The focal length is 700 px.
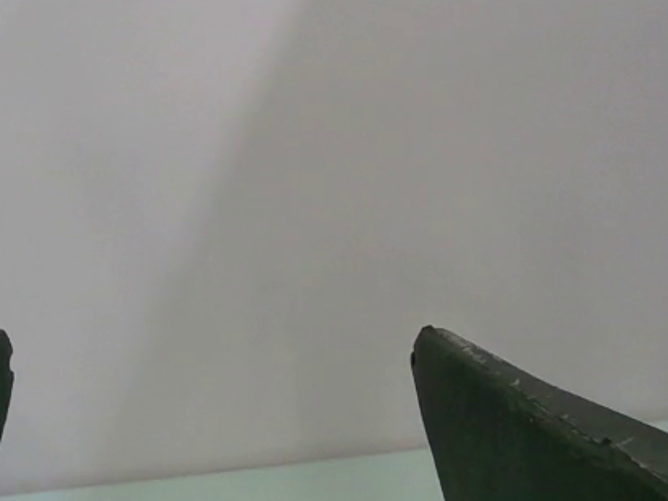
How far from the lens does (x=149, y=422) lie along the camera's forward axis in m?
0.809

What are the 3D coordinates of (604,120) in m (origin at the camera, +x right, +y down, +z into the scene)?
(0.222, -0.109, 0.632)

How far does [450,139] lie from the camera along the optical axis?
639 mm

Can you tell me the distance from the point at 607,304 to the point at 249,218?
0.353m

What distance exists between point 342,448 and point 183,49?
0.483 m

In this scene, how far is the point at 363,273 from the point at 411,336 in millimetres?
91

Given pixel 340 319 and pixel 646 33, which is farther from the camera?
pixel 340 319

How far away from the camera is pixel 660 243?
687mm

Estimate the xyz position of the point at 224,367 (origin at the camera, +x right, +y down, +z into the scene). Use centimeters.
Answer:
(-12.4, 13.1, 76.4)

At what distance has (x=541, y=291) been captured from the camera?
71.2cm

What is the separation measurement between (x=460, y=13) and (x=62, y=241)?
1.424 feet

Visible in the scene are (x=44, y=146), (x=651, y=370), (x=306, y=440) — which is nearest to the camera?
(x=44, y=146)

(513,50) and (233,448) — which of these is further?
(233,448)

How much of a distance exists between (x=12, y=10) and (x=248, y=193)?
268mm

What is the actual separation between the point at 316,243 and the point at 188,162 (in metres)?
0.147

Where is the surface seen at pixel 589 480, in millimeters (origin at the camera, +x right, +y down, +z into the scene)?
(29, 27, 87)

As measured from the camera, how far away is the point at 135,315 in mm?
733

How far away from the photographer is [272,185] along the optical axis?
0.658 meters

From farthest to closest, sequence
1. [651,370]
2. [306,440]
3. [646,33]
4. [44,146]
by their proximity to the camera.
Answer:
1. [306,440]
2. [651,370]
3. [44,146]
4. [646,33]

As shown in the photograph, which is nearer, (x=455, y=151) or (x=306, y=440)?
(x=455, y=151)

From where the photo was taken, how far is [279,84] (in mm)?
613

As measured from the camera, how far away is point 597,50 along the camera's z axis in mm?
604

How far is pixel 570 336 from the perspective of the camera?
73.7cm
